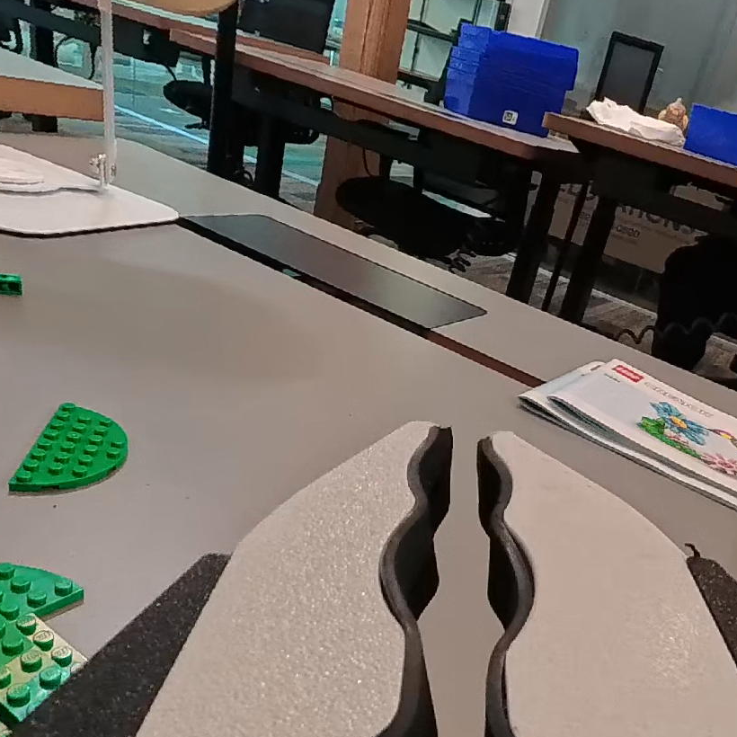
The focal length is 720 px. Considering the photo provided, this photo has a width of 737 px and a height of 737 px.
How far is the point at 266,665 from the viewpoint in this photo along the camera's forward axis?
3.00 inches

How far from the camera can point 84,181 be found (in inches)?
26.37

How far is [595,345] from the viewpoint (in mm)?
582

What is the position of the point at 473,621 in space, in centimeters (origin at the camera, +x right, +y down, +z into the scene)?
(3.8, 9.2, 24.2)

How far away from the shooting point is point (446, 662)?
0.727ft

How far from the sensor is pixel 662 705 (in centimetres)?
6.6

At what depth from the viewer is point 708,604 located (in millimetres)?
79

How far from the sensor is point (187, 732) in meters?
0.069

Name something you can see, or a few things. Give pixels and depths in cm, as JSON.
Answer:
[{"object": "loose green half-round plate", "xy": [71, 448], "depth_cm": 29.5}]

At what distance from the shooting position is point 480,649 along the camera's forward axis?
0.229 m
